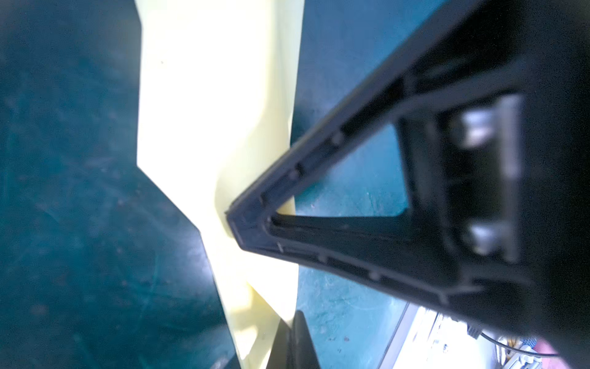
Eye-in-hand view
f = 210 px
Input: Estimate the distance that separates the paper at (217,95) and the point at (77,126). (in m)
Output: 0.043 m
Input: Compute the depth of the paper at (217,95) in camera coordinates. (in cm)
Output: 8.0 cm
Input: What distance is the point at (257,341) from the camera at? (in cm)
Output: 9.7 cm
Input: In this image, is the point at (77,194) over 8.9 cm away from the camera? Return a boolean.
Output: False
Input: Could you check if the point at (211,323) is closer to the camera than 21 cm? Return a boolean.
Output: True
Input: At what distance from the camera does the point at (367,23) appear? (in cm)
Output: 12.9 cm
